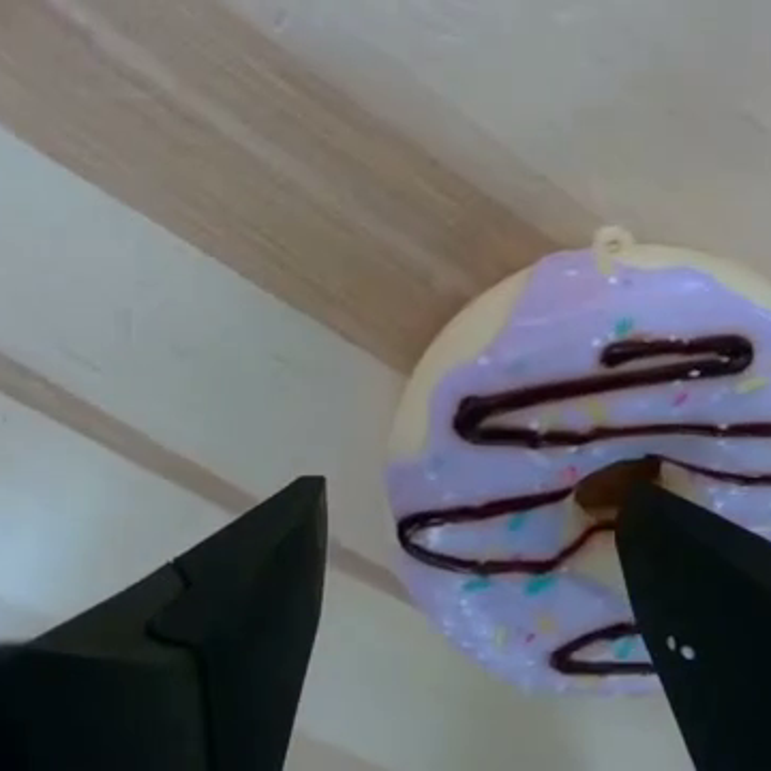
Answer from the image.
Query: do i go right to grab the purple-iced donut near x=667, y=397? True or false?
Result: True.
